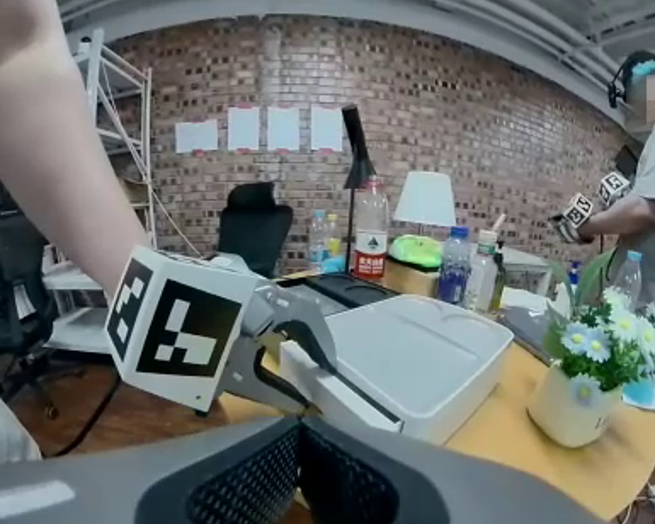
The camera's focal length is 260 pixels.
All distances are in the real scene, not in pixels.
How much is the distance from the point at column 489, row 89 to the point at column 390, row 320?
Around 2268 millimetres
Depth reading at the point at column 332, row 409?
Around 225 millimetres
What's the depth of the box at column 426, row 344 in this frame?
Around 296 millimetres
